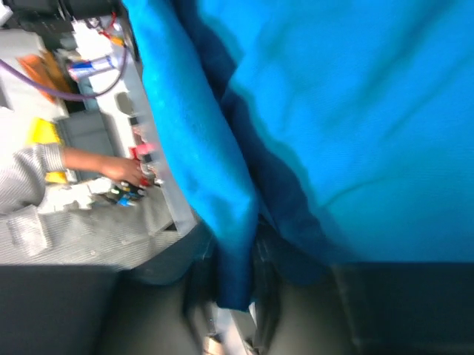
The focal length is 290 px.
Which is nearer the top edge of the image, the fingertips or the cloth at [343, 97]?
The cloth at [343, 97].

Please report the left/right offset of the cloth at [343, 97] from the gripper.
3.4cm to the right.

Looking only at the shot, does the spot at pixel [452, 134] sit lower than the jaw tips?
No.

